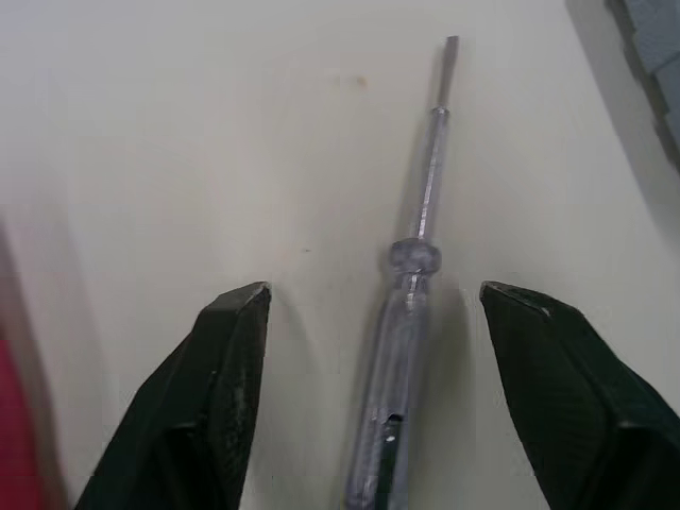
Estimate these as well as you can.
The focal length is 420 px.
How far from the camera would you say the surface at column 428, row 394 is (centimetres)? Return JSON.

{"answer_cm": 10.2}

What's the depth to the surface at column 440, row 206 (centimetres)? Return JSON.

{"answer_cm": 11.1}

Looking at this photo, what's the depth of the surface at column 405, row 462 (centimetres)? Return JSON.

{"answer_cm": 9.9}

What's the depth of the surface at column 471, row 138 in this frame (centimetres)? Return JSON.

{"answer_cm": 11.4}

